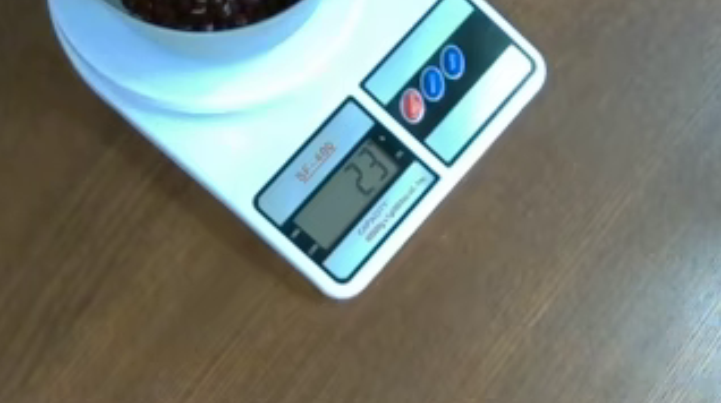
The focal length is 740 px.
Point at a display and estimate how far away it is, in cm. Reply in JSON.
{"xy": [368, 173], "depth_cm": 33.2}
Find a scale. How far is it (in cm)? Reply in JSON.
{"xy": [332, 130], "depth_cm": 33.1}
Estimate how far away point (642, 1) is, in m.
0.372
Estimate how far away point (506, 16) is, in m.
0.367
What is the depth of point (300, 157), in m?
0.328
